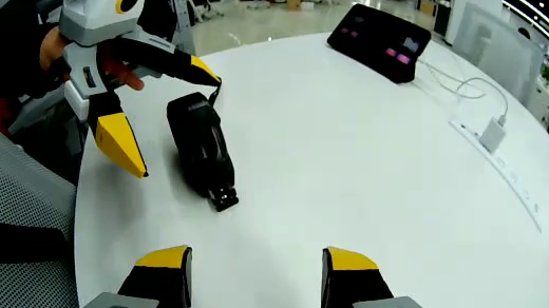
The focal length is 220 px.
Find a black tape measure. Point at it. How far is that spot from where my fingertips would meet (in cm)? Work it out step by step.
Where the fingertips would meet: at (263, 242), depth ≈ 12.5 cm
Black tape measure: at (199, 143), depth ≈ 20.2 cm
Ahead = object depth - fingertip depth = 20.2 - 12.5 = 7.7 cm
Right of the fingertips ≈ -5.7 cm
Down from the fingertips ≈ -5.8 cm
Total distance = sqrt(ahead^2 + right^2 + down^2) = sqrt(7.7^2 + (-5.7)^2 + (-5.8)^2) = 11.2 cm
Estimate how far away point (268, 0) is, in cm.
381.0
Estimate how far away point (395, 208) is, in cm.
19.4
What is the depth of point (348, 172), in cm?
23.3
